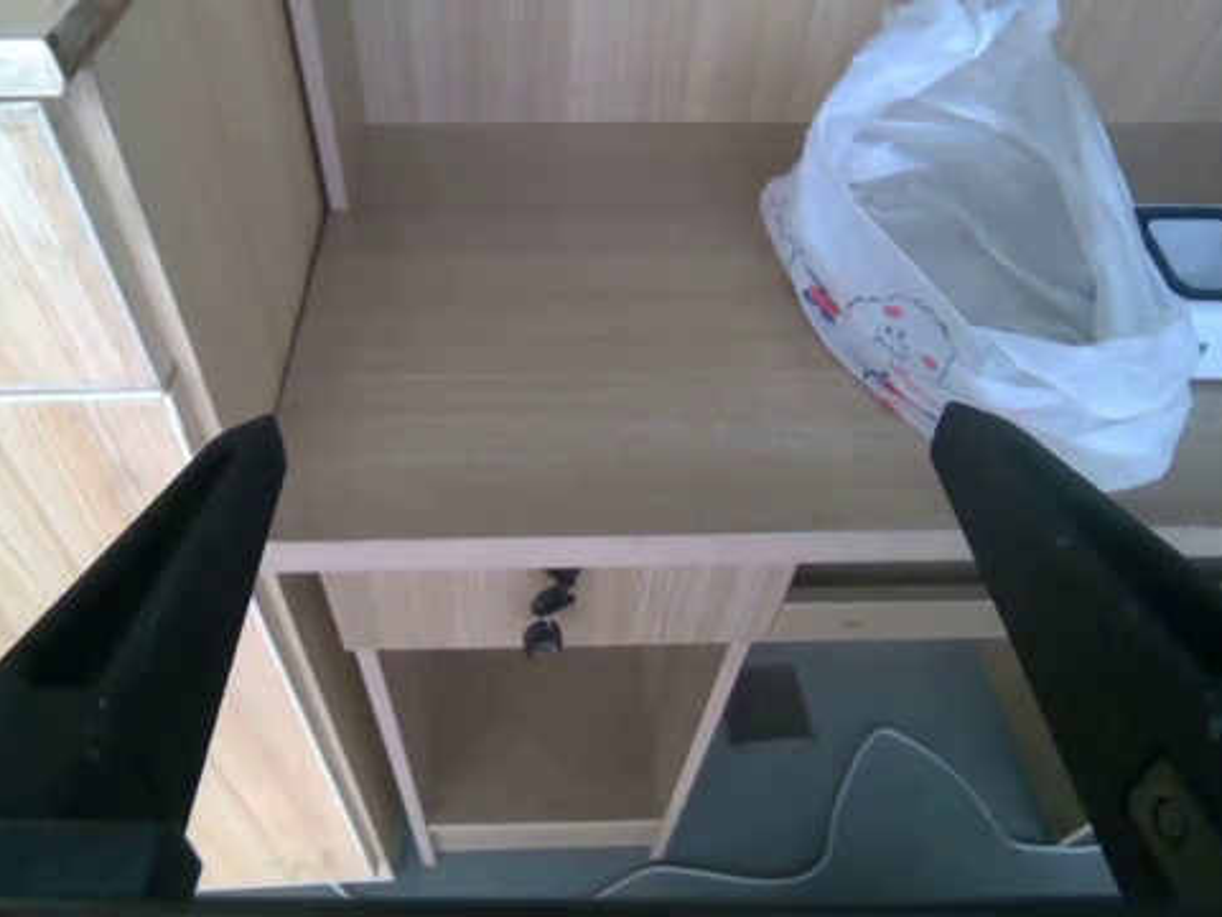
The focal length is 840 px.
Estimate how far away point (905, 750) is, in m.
1.102
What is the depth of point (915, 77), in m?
0.564
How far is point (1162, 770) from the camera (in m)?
0.081
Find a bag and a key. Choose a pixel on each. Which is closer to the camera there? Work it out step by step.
Bag: pixel (989, 230), depth: about 62.4 cm
Key: pixel (543, 607), depth: about 50.5 cm
Compare the depths: 50.5 < 62.4
Closer: key
